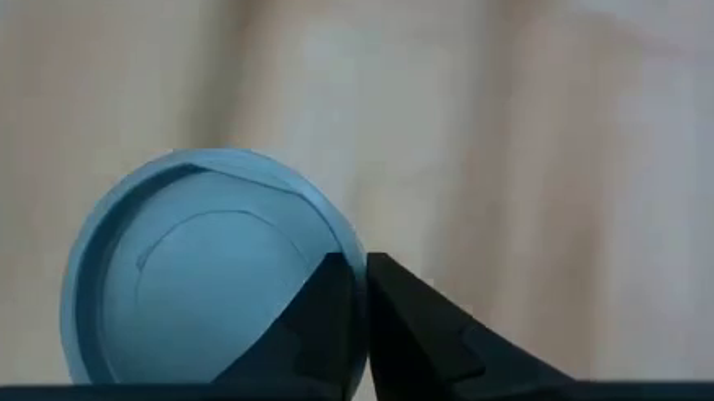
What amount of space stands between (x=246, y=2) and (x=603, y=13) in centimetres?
17.0

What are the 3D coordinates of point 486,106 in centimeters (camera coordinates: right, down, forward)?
(6.0, -4.4, 25.1)

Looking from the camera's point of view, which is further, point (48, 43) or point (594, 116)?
point (594, 116)

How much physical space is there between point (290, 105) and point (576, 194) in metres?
0.137

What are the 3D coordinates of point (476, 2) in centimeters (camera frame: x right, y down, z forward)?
(5.7, -9.5, 25.6)

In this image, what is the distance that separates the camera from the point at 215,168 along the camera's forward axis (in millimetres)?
107

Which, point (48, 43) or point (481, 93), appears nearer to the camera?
point (48, 43)

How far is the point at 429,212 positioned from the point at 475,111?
0.052m

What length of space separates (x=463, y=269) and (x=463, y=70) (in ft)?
0.304

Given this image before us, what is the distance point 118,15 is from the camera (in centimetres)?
20.7

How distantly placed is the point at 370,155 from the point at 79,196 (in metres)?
0.127

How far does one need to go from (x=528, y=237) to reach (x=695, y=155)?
8.3cm

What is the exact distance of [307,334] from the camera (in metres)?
0.070

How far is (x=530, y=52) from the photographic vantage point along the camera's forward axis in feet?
0.833

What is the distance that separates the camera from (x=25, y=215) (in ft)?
0.651

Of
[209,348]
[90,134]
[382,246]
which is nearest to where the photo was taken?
[209,348]

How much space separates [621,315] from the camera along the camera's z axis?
24.3cm

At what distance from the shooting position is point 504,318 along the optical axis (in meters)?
0.242

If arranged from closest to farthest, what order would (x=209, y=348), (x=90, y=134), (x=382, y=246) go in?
(x=209, y=348), (x=90, y=134), (x=382, y=246)

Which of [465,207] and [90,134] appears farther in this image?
[465,207]

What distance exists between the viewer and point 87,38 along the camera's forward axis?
0.206m

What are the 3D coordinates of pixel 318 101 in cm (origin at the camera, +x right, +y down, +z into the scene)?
(-1.9, -4.7, 25.0)

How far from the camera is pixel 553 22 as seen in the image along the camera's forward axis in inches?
10.06
